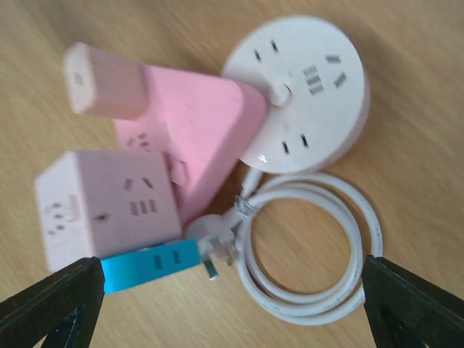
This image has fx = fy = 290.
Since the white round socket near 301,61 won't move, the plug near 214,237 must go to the right in the image to meet it.
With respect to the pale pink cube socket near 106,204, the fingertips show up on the right side of the frame.
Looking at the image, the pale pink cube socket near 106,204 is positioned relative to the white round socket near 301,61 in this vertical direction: down.
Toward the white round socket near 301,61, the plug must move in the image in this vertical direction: up.
